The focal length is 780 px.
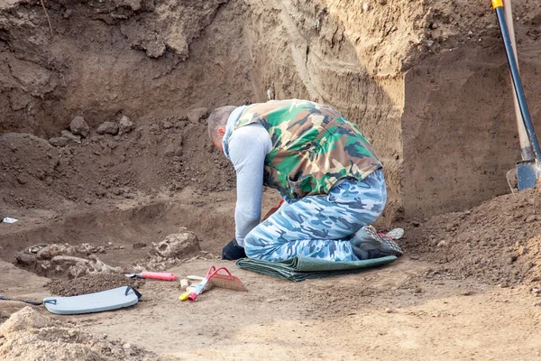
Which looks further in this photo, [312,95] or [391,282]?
[312,95]

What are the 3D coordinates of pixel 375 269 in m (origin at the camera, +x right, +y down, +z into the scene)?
(0.62, 0.53, 4.61)

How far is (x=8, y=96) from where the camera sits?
6.71 meters

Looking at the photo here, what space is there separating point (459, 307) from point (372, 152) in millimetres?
1168

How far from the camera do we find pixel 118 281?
176 inches

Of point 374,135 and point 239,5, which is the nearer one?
point 374,135

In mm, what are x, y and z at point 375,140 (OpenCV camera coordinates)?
(751, -287, 5555)

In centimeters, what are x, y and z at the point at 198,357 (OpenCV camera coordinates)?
(-31, 75, 331)

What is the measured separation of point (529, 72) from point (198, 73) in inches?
123

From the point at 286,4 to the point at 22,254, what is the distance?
9.80 ft

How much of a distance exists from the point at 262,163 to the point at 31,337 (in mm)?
1855

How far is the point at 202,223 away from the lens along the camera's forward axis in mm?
6387

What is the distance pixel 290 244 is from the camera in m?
4.68

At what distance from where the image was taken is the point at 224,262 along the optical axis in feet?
16.4

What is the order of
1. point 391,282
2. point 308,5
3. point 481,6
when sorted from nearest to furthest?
point 391,282 < point 481,6 < point 308,5

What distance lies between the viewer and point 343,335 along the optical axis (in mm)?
3617

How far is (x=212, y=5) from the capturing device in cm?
720

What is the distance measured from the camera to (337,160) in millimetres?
4559

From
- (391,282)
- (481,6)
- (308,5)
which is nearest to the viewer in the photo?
(391,282)

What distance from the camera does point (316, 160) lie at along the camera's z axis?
15.1 ft

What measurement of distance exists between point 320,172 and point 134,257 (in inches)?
72.6

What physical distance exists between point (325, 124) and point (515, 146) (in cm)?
170

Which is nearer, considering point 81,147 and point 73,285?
point 73,285
